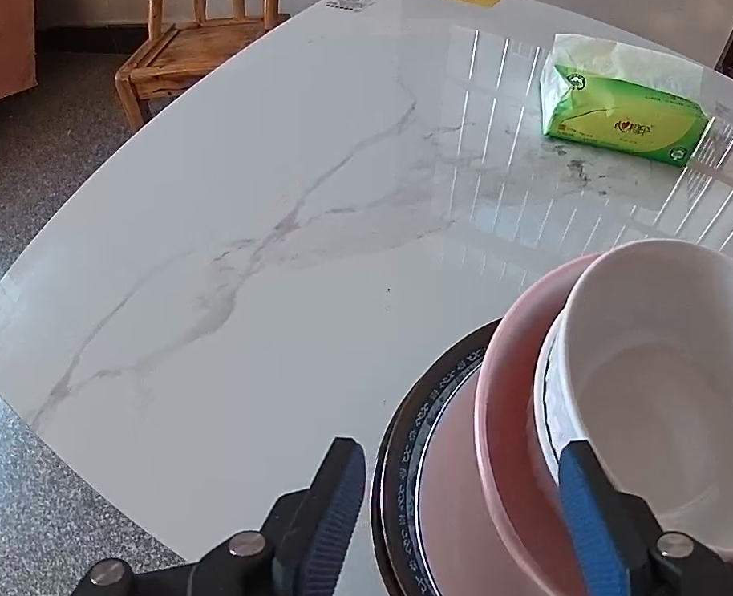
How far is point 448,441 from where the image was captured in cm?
19.8

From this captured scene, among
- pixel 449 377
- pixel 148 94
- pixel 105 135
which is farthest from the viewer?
pixel 105 135

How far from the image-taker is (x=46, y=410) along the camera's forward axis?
0.26 metres

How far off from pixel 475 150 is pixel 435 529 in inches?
11.13

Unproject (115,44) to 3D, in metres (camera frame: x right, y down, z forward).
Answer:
(-1.095, -1.037, 1.664)

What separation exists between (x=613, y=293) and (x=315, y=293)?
0.18 metres

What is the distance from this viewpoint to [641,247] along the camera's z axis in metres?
0.15

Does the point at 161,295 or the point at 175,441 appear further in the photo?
the point at 161,295

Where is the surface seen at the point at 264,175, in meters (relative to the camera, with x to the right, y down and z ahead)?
(-0.078, -0.090, 0.354)

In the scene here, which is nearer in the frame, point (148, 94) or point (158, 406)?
point (158, 406)

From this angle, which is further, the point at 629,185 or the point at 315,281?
the point at 629,185

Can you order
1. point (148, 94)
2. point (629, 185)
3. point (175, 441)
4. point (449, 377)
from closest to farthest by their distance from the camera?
point (449, 377) < point (175, 441) < point (629, 185) < point (148, 94)

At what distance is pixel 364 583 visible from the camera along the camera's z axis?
20.2 cm

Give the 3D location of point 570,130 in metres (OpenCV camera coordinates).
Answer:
(0.158, -0.137, 0.353)

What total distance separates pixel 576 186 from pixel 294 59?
0.30 metres

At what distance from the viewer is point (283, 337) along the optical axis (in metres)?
0.28

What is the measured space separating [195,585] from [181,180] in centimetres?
34.0

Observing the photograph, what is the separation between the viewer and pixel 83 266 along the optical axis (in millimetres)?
316

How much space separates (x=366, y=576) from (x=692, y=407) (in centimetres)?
16.3

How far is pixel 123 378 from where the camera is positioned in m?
0.27

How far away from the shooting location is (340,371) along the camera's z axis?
26.4cm

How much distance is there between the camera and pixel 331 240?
1.034ft

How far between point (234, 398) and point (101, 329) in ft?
0.36
